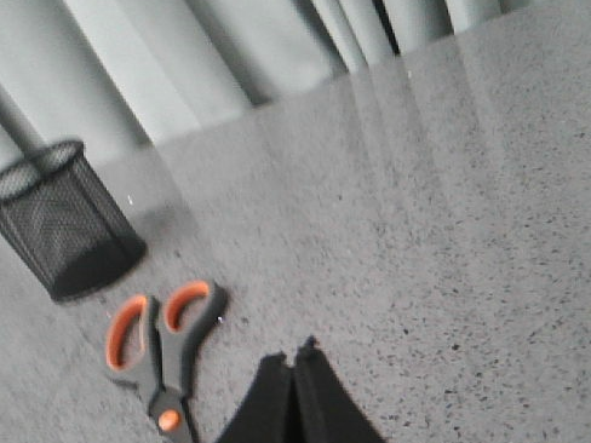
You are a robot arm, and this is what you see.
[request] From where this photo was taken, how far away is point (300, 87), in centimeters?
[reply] 70
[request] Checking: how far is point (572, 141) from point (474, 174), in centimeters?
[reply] 6
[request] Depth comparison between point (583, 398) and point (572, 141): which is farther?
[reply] point (572, 141)
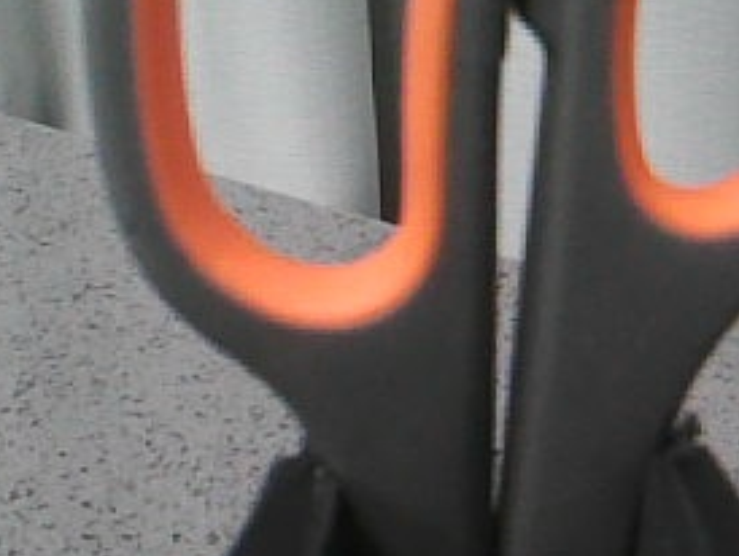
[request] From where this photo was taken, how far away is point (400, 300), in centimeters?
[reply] 11
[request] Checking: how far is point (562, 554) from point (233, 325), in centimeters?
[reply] 4
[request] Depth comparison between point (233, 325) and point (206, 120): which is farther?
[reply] point (206, 120)
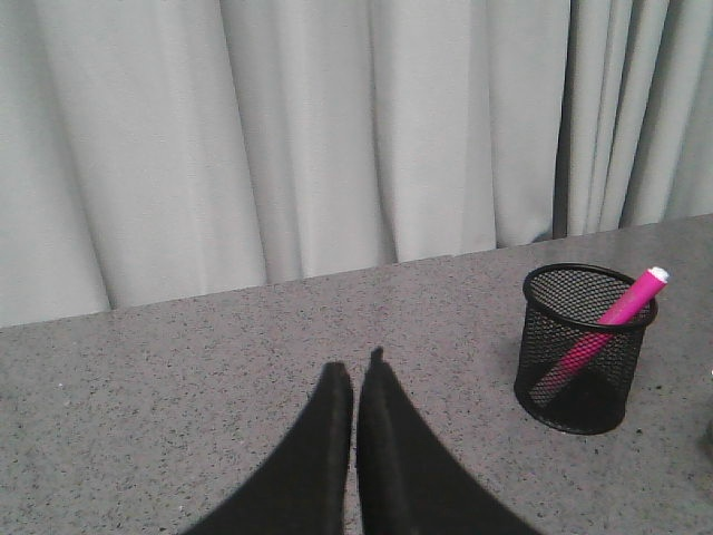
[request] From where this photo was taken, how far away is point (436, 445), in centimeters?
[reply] 8
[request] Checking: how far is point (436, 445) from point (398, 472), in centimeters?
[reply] 1
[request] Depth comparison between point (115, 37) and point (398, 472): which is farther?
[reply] point (115, 37)
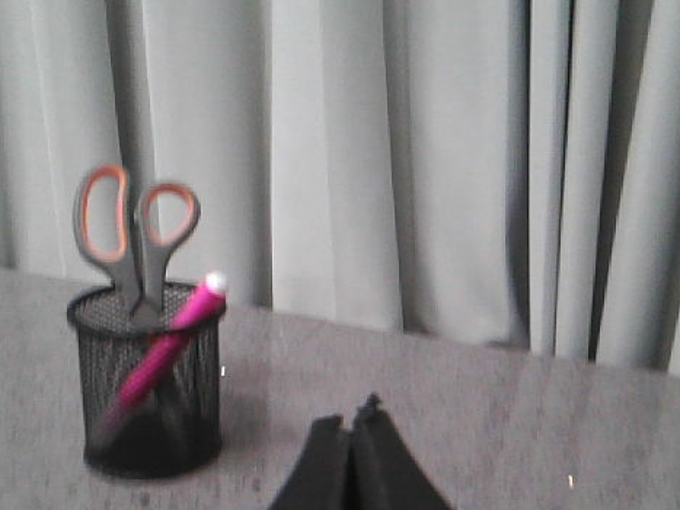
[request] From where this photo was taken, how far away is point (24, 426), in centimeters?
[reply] 47
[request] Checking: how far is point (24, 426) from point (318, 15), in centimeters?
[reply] 38
